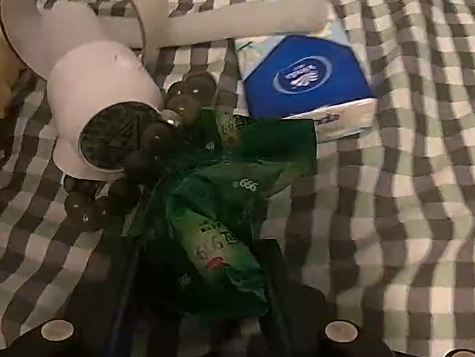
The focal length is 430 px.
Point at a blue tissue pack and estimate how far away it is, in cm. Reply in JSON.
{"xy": [296, 76], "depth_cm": 17.6}
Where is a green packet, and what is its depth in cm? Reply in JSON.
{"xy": [196, 223], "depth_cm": 11.4}
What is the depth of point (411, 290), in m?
0.13
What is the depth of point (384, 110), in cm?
17.8
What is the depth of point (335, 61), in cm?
17.5
